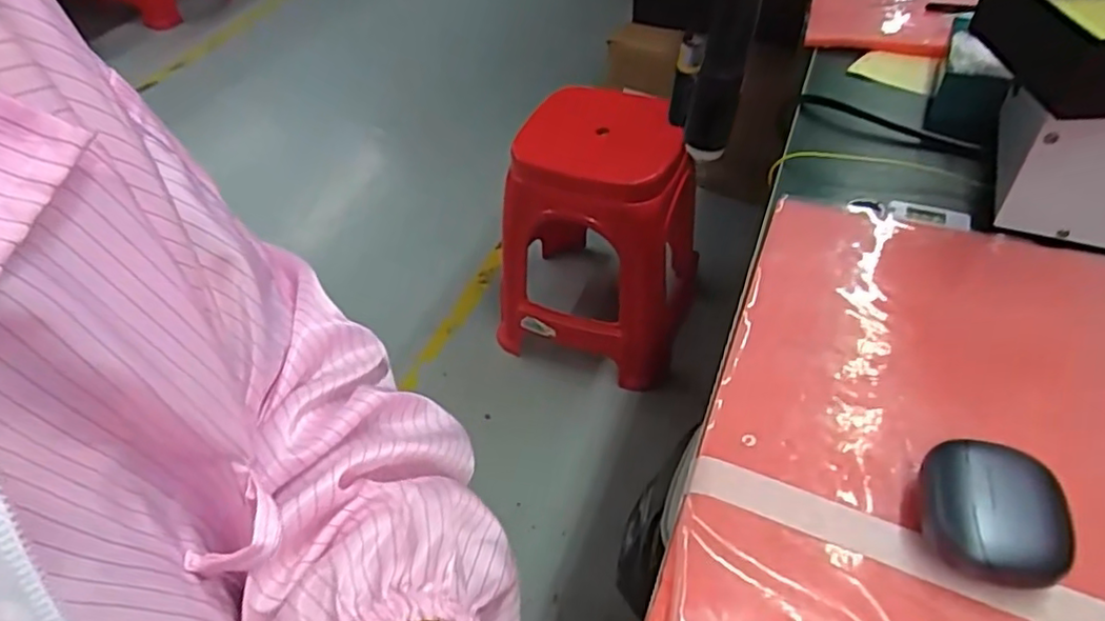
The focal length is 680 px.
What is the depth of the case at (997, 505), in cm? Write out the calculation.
Opposite edges: (920, 517), (1071, 517)
Physical size ≈ 5.9 cm
Size in the image = 1071 - 920 = 151 px
Distance = focal length · physical size / size in the image = 680 · 5.9 / 151 = 26.6 cm
